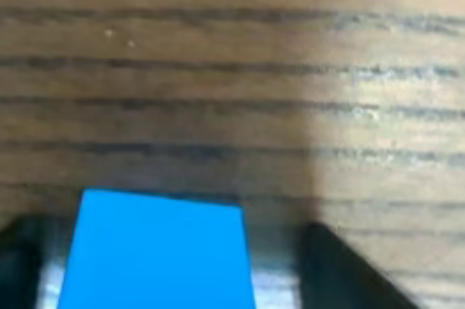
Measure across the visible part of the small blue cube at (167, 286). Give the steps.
Actual span ≈ 2.5 cm
Endpoints: (64, 286), (251, 286)
Span in the image = 251 − 64 = 187 px
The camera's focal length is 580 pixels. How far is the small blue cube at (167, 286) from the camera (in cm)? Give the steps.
Distance from the camera = focal length × actual span ÷ span in the image = 580 × 2.5 ÷ 187 = 7.8 cm
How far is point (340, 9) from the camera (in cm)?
8.1
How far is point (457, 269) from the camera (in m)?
0.10
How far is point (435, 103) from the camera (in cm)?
8.7
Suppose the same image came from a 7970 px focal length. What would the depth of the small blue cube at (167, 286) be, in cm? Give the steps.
Distance from the camera = focal length × actual span ÷ span in the image = 7970 × 2.5 ÷ 187 = 106.6 cm
